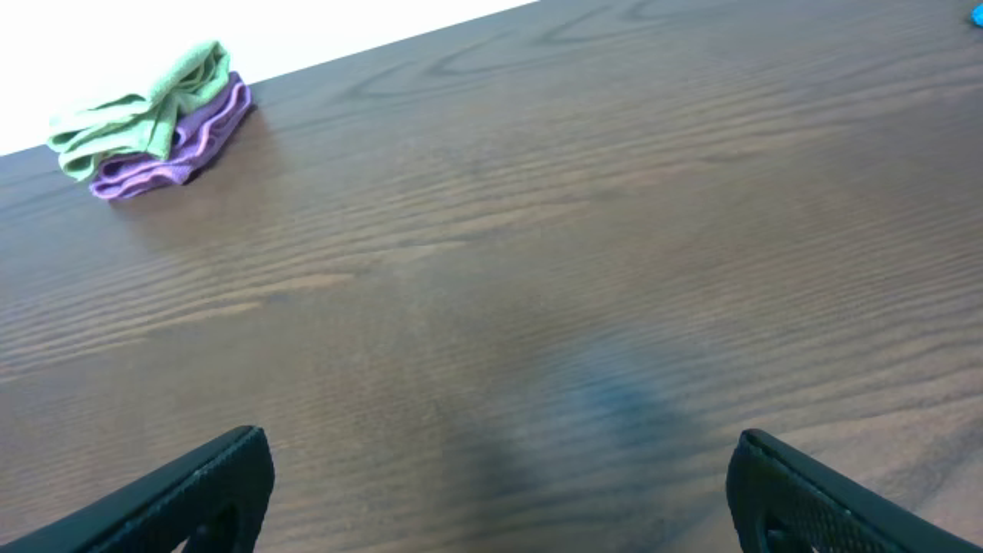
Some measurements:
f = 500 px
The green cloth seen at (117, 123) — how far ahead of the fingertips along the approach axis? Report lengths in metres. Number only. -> 0.318
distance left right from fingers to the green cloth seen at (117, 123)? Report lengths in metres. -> 0.289 to the left
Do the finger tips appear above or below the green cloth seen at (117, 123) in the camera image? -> below
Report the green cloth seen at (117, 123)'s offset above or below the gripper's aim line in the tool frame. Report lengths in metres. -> 0.012 up
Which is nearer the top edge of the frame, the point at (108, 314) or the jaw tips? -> the point at (108, 314)
